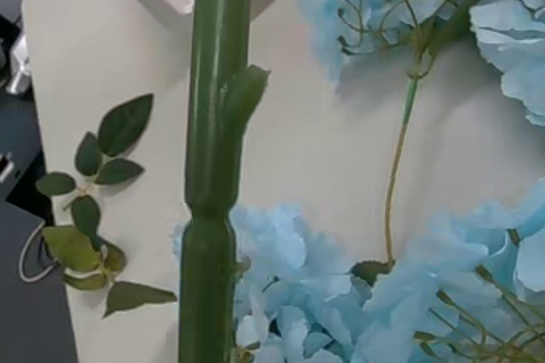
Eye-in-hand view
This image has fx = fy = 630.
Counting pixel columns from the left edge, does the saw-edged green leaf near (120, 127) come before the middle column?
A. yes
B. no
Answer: A
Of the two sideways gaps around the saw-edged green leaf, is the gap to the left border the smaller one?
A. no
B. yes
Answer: B
